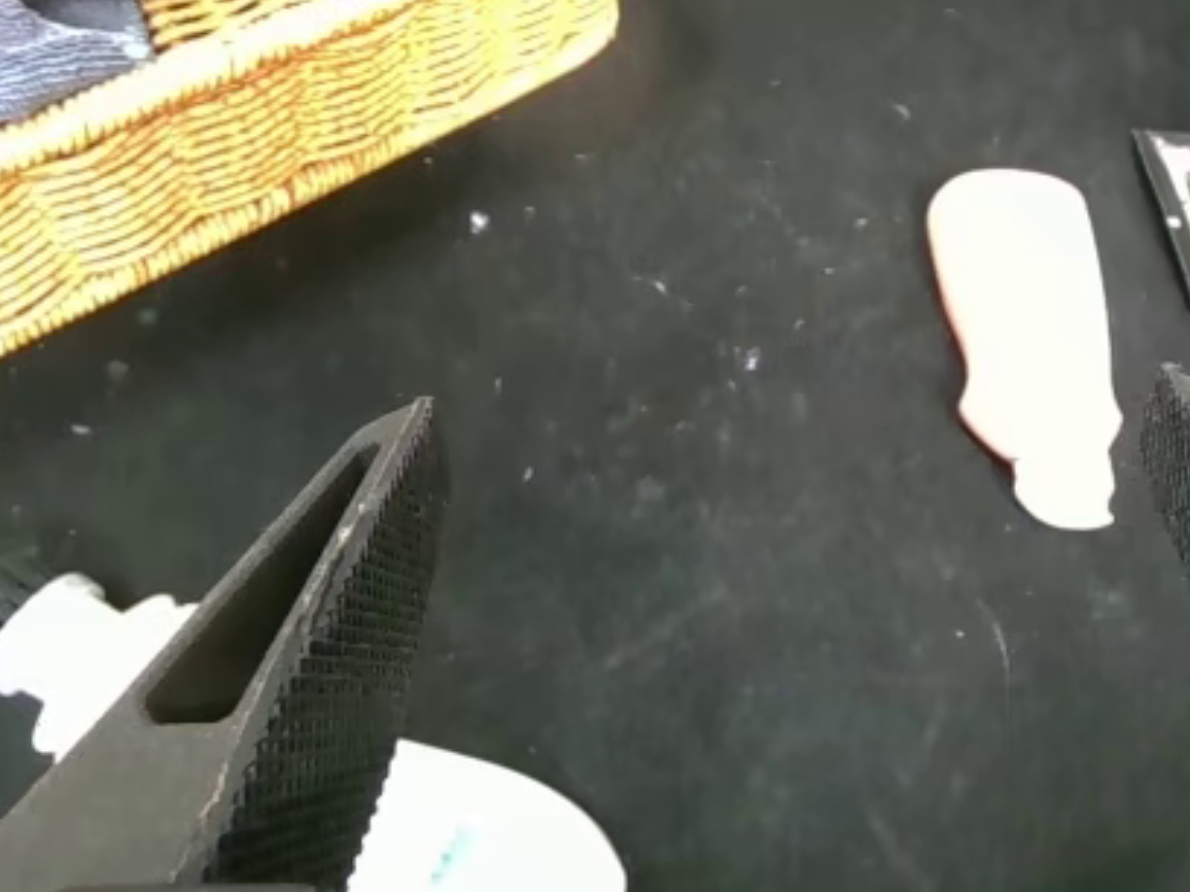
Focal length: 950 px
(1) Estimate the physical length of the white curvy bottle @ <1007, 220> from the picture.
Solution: 11.6 cm.
